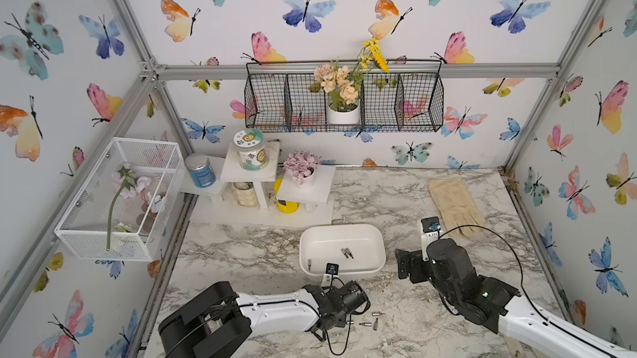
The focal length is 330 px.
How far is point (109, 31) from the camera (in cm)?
80.8
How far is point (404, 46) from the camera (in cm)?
94.0
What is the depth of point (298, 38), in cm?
90.6
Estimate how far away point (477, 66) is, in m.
0.960
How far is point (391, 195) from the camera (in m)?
1.158
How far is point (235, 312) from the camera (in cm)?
48.3
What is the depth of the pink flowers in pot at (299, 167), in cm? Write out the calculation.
Physical span ≈ 8.8 cm
Edges: (284, 162), (314, 172)
Span in pixels = √((314 − 284)² + (172 − 162)²) = 32 px
Distance from the camera = focal length × physical span / span in pixels = 330 × 8.8 / 32 = 90.8 cm
